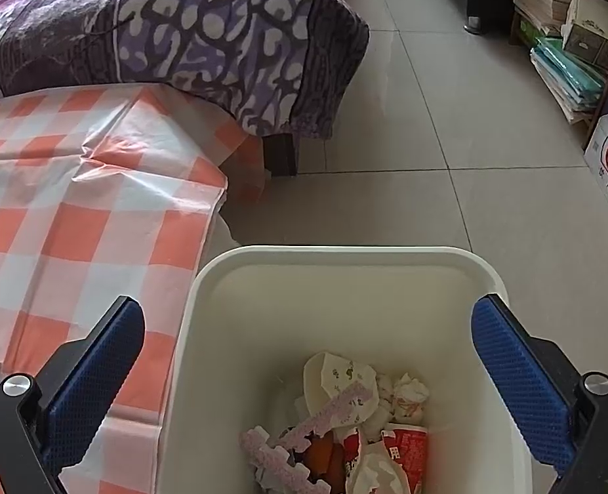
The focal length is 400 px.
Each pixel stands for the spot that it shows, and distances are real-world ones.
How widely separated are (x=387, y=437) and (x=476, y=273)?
212 millimetres

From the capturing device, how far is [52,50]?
478 millimetres

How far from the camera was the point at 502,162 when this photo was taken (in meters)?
0.696

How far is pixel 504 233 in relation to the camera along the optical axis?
1.983 feet

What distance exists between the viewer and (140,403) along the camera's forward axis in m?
0.230

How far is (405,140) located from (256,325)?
53.7 cm

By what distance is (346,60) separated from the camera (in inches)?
20.72

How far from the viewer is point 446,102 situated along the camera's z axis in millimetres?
818

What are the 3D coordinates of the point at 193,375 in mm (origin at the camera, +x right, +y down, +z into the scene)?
(-75, 90, 262)

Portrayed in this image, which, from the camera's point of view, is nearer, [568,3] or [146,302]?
[146,302]

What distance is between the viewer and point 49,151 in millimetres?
381

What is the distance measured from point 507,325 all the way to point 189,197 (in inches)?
12.03

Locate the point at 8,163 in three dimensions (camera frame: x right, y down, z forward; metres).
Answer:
(-0.353, -0.085, 0.379)

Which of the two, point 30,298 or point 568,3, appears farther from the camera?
point 568,3

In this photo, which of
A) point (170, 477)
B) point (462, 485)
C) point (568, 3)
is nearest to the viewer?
point (170, 477)

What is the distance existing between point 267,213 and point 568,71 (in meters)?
0.668

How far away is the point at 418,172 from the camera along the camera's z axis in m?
0.697
